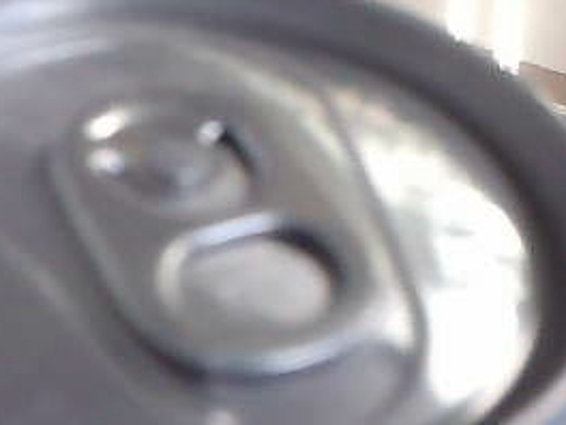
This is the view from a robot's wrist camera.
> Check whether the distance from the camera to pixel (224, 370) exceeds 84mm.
yep
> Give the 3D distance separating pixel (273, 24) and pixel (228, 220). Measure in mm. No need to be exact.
80mm
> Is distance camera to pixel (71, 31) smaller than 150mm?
nope
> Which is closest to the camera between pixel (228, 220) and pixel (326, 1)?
pixel (228, 220)
